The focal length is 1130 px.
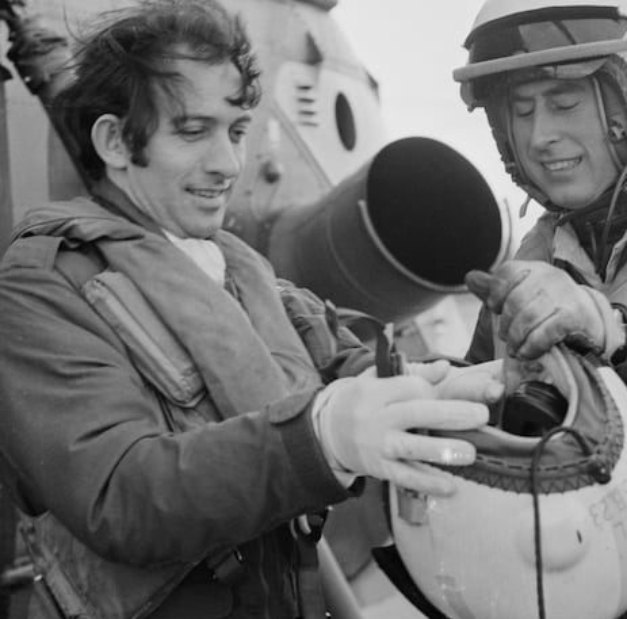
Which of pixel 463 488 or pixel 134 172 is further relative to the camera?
pixel 134 172

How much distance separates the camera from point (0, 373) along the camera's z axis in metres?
1.62

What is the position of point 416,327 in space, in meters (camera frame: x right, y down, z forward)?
(0.39, 0.07, 4.24)

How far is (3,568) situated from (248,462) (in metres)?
1.76

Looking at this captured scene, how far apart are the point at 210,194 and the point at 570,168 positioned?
2.00ft

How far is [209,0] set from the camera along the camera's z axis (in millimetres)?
1865

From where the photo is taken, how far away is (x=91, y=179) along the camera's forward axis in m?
1.92

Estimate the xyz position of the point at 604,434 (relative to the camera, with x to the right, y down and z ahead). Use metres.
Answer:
(0.36, 0.15, 1.39)

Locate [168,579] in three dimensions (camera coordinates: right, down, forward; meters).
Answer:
(-0.20, 0.38, 1.63)

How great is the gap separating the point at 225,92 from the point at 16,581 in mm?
1696

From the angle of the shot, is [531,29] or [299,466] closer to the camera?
[299,466]

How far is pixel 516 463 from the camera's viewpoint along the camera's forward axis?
1344 mm

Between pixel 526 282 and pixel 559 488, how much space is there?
300 mm

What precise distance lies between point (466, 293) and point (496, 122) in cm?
165

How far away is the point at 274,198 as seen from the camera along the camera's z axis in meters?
3.76

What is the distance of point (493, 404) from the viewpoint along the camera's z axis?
5.02 ft

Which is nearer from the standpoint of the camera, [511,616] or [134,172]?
[511,616]

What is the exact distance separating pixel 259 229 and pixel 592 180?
1.87 meters

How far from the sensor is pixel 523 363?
1.53m

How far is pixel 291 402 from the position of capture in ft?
4.78

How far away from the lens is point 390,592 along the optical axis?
4.37 m
